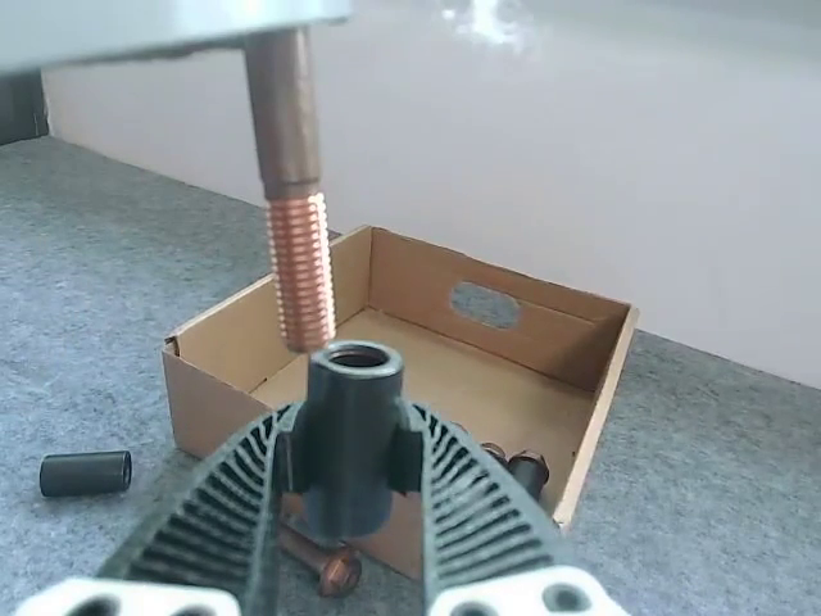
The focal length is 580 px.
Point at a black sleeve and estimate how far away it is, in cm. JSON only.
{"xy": [349, 386], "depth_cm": 10.6}
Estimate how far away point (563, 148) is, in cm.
42.5
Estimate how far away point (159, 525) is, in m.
0.085
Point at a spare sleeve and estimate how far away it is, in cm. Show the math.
Pixel: (85, 474)
Edges: (84, 454), (87, 496)
Apparent size = sqrt((87 - 84)^2 + (496 - 454)^2) = 42 px
Physical size: about 1.9 cm
Depth = focal length * physical size / apparent size = 580 * 1.9 / 42 = 26.2 cm
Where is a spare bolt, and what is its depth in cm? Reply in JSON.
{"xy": [322, 560], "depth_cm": 23.6}
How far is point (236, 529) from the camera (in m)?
0.087
